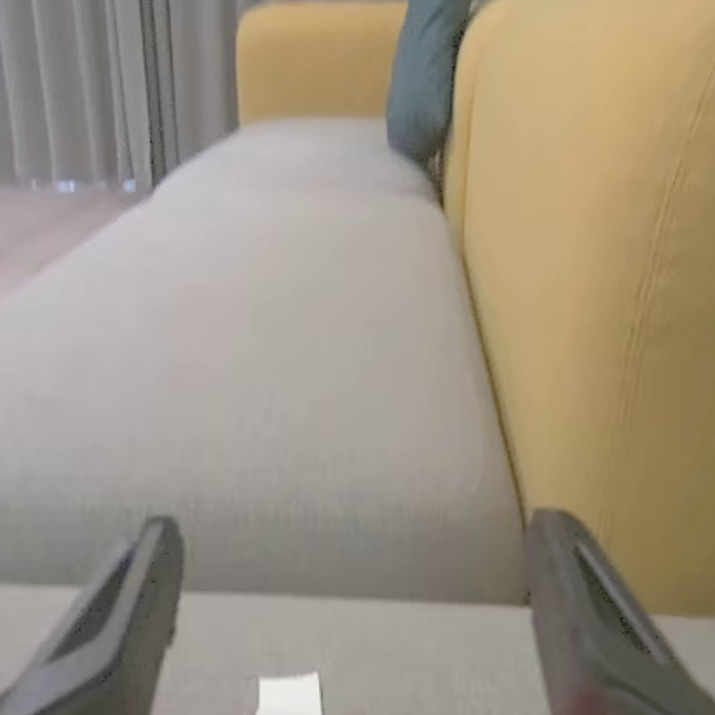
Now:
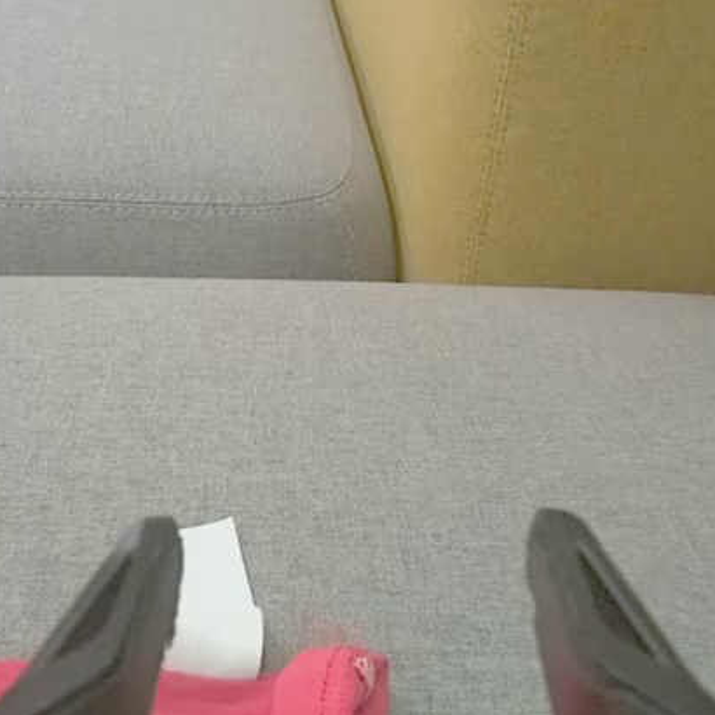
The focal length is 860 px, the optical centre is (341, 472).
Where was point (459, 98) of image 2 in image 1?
[580, 437]
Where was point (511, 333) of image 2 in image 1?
hidden
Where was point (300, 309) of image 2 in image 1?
[424, 644]
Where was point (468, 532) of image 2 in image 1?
out of view
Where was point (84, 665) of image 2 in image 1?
on the gripper
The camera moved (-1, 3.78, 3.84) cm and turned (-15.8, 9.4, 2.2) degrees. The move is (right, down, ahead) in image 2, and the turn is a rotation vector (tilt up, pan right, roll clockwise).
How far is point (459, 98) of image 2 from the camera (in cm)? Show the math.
In image 1: (580, 437)
Lens distortion: small
With the camera's turn undone = (580, 437) rotated by (15.8, -9.4, -2.2) degrees = (435, 188)
Shift in y = 188 - 98 = 90 px
Pixels from centre = 188 - 472 = -284 px
Depth = (focal length · move down - pixels from centre · move ahead) / shift = (860 · 3.78 - (-284) · 3.84) / 90 = (3250.8 - (-1090.56)) / 90 = 4341.36 / 90 = 48.2 cm
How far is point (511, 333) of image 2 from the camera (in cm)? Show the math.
In image 1: hidden, so can't triangulate
Estimated depth ≈ 36.3 cm
